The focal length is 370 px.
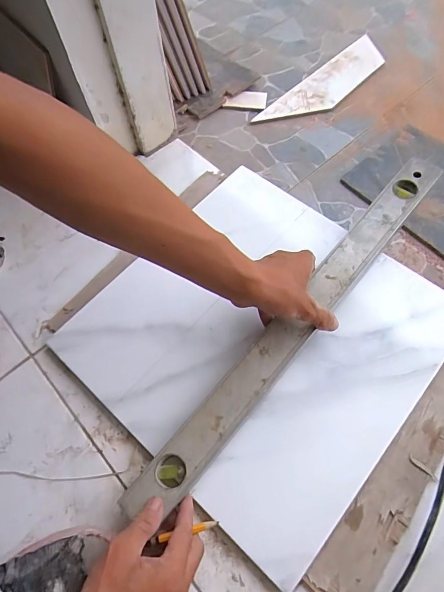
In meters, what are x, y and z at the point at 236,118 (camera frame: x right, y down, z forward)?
(0.030, -0.368, 0.765)

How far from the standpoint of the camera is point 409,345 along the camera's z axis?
0.455 m

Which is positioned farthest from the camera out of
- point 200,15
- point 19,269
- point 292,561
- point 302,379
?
point 200,15

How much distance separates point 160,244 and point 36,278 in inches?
12.73

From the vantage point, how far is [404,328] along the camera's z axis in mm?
463

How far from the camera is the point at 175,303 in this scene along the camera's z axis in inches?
19.30

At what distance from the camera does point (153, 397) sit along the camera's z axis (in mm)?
445

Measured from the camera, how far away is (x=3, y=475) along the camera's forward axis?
1.392 ft

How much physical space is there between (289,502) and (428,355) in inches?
9.44

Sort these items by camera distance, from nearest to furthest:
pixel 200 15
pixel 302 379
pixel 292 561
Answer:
pixel 292 561, pixel 302 379, pixel 200 15

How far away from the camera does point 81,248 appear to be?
555 mm

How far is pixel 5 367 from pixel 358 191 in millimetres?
640

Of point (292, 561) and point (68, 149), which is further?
point (292, 561)

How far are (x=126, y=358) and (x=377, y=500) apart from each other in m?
0.328

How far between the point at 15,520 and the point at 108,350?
0.675 feet

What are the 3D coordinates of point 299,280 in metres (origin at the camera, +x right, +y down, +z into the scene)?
(0.082, -0.016, 0.390)

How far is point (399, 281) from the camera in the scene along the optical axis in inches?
19.24

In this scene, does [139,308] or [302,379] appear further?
[139,308]

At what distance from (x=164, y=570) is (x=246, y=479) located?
126 millimetres

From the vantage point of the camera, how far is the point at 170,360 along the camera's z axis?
0.463 m

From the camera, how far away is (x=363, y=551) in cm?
37.6

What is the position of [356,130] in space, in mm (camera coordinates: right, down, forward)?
(275, -340, 755)

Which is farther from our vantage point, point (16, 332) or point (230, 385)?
point (16, 332)
